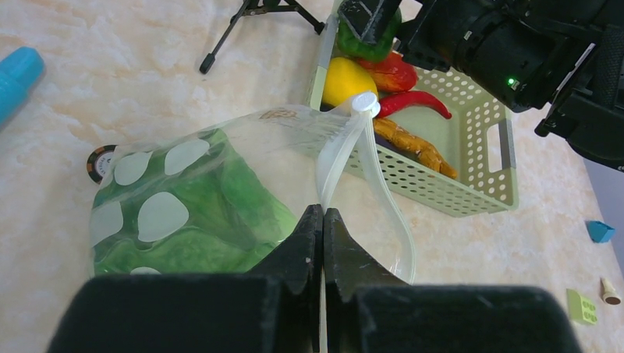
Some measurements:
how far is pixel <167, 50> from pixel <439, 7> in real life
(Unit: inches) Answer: About 10.9in
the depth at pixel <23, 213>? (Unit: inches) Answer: About 10.4in
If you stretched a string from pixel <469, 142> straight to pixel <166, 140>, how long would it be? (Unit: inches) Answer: About 16.8in
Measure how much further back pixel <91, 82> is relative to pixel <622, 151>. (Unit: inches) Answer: About 4.1in
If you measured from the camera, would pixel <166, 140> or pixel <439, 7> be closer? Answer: Pixel <439, 7>
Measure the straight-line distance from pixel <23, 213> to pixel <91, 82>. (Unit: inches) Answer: About 5.1in
